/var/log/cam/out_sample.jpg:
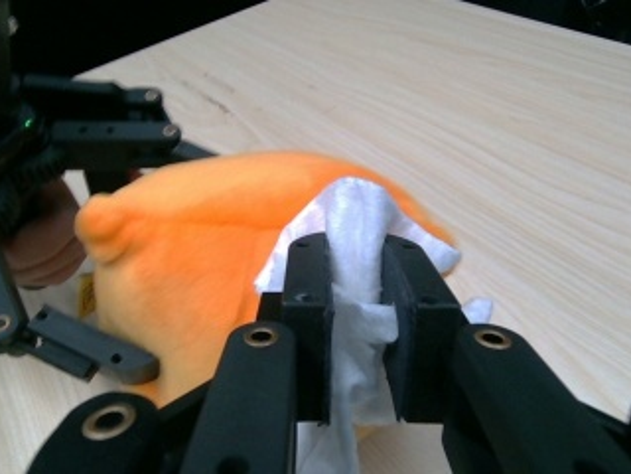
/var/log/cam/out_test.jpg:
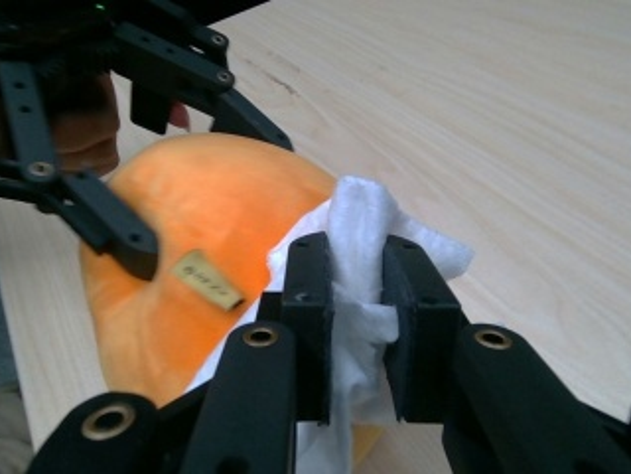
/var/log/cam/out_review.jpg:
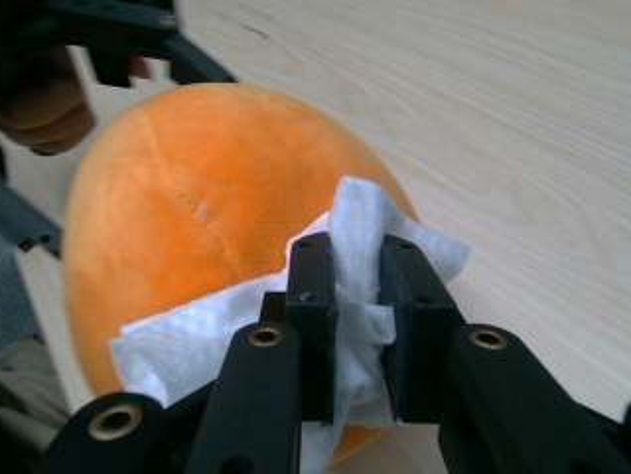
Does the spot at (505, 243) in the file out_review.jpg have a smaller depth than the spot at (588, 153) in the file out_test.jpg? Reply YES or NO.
YES
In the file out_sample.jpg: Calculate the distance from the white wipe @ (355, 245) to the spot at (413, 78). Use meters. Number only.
0.351
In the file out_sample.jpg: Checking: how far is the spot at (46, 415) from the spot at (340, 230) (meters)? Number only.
0.200
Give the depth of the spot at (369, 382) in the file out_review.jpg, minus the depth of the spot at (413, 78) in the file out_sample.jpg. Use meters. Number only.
-0.326
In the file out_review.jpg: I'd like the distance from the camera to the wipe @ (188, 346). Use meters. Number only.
0.085
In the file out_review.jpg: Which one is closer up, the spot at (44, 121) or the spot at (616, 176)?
spot at (44, 121)
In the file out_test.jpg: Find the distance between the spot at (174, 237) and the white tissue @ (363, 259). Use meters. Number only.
0.060
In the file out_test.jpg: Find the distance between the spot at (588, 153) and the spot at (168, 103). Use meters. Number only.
0.266
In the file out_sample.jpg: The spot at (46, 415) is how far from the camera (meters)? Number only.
0.213
